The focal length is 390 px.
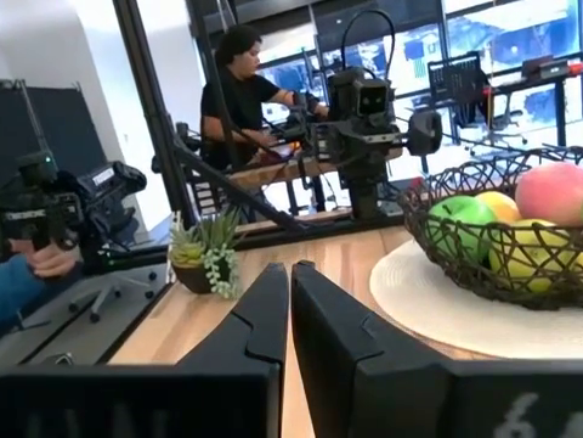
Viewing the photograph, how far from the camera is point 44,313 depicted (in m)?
2.906

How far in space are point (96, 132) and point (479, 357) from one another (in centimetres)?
354.6

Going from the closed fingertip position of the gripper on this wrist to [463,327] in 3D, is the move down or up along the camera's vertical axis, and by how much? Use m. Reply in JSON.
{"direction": "down", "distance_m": 0.092}

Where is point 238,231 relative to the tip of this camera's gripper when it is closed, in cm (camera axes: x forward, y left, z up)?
(74.7, 11.8, -0.9)

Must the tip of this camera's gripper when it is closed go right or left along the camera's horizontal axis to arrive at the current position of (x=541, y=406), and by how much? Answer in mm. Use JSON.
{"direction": "right", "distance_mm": 21}

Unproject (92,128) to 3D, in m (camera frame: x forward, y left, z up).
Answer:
(3.228, 1.692, 0.770)

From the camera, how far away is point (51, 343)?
240.4 cm

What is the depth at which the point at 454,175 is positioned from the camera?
0.613 m

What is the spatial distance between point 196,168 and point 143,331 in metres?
0.344

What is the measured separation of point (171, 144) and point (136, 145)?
3.026m

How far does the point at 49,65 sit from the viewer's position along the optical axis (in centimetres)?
313.0

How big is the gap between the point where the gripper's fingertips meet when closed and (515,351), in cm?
34.4

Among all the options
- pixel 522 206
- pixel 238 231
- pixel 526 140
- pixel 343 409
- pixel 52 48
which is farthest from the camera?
pixel 526 140

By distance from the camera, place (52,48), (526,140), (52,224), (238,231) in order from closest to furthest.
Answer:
(52,224) → (238,231) → (52,48) → (526,140)

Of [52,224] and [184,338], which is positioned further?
[52,224]

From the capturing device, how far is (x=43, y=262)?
65.4 centimetres

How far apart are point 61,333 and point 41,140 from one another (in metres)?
1.399

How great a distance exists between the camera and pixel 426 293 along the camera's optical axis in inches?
19.38

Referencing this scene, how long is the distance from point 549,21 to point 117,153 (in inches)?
159.17

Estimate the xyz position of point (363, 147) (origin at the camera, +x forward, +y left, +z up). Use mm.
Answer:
(605, -106, 107)

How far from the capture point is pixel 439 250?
459 millimetres

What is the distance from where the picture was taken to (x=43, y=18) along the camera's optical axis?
3.072 meters

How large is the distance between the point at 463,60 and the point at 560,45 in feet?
3.208

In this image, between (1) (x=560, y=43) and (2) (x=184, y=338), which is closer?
(2) (x=184, y=338)

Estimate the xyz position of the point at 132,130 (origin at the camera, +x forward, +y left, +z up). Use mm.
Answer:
(3445, 1428, 791)

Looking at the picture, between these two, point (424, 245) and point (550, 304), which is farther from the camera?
point (424, 245)

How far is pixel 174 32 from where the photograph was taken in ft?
11.731
